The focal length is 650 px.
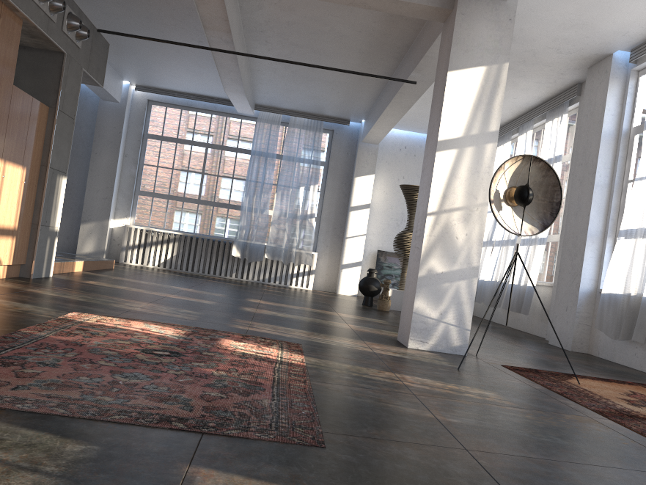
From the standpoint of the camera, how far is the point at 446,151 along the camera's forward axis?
20.6 ft

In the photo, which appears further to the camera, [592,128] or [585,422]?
[592,128]

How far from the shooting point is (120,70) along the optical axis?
13.5 meters

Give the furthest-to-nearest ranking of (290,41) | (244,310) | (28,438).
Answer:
1. (290,41)
2. (244,310)
3. (28,438)

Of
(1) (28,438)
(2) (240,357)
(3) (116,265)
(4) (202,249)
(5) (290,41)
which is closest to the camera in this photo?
(1) (28,438)

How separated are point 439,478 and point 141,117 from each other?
13.9 meters

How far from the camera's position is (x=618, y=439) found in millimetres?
3412

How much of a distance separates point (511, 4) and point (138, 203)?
1050 cm

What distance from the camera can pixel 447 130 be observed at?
6267 mm

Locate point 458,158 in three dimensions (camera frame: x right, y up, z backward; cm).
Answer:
(131, 82, -627)

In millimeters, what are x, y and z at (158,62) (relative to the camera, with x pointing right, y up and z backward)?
(-3119, 3407, -12410)

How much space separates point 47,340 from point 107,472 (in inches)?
86.3

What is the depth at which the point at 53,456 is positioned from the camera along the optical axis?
2010 millimetres

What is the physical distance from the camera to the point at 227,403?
296 centimetres

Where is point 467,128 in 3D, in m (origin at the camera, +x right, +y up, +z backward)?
(1.40, 1.10, -6.28)

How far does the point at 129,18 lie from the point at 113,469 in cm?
947

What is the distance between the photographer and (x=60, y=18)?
7.53 meters

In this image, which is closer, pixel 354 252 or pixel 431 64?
pixel 431 64

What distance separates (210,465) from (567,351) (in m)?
7.14

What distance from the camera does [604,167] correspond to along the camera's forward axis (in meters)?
8.52

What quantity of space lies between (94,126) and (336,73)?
6.41m

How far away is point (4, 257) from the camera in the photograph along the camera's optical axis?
715cm

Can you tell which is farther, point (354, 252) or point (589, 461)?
point (354, 252)
